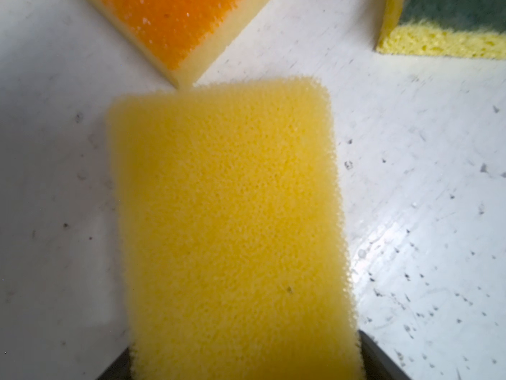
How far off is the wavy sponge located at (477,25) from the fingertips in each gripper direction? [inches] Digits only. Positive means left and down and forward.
(-3.2, -4.0, 1.7)

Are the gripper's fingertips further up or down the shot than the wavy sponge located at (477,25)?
down

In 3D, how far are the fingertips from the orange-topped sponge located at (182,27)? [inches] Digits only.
4.3

